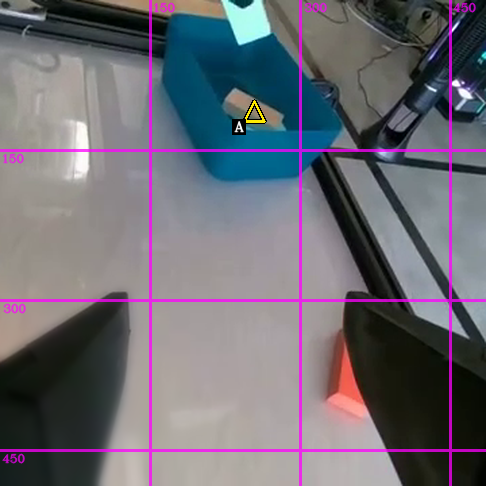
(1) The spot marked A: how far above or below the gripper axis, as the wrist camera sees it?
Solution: up 25 millimeters
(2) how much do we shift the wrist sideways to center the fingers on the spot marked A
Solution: right 54 millimeters
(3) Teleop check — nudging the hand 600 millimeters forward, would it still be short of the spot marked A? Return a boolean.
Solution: false
